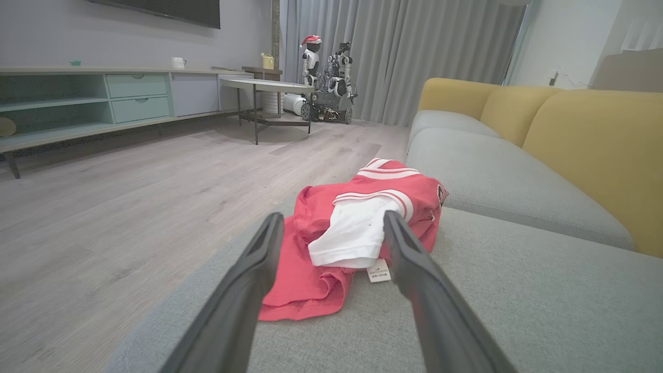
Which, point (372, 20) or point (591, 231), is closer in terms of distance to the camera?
point (591, 231)

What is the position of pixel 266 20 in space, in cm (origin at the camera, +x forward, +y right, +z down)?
(307.9, -80.7, -219.1)

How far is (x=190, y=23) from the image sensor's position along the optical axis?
84.17 inches

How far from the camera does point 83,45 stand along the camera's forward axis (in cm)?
148.5

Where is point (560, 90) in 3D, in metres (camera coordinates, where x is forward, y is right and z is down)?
(1.318, 1.237, -0.580)

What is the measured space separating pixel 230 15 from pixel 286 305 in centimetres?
317.5

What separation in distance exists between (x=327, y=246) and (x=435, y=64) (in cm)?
370.6

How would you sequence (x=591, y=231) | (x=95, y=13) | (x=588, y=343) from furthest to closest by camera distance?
(x=95, y=13)
(x=591, y=231)
(x=588, y=343)

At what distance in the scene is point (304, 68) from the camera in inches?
134.62

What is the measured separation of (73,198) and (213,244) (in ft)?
2.431

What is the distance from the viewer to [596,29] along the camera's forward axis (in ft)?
4.681

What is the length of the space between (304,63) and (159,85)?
2136mm

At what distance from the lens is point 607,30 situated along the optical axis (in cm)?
132.3

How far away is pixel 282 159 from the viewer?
178.0 cm

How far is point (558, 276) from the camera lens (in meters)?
0.320

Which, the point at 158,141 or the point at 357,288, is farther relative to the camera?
the point at 158,141

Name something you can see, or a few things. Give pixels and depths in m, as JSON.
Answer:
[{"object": "garment", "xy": [362, 227], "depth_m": 0.282}]

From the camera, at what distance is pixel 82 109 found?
5.104 feet
